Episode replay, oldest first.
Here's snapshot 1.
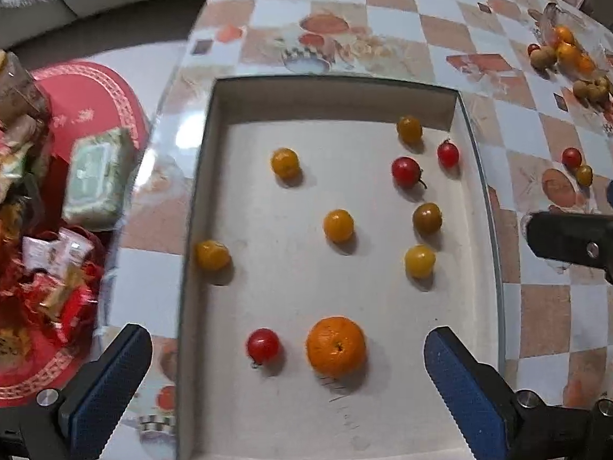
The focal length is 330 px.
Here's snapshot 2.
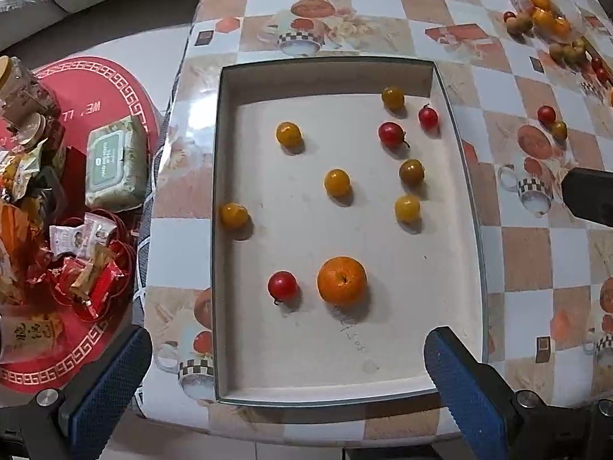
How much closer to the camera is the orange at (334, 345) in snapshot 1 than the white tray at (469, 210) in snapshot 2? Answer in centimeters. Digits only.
5.9
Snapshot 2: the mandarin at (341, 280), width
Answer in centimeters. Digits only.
3.7
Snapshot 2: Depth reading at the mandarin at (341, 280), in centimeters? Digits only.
23.0
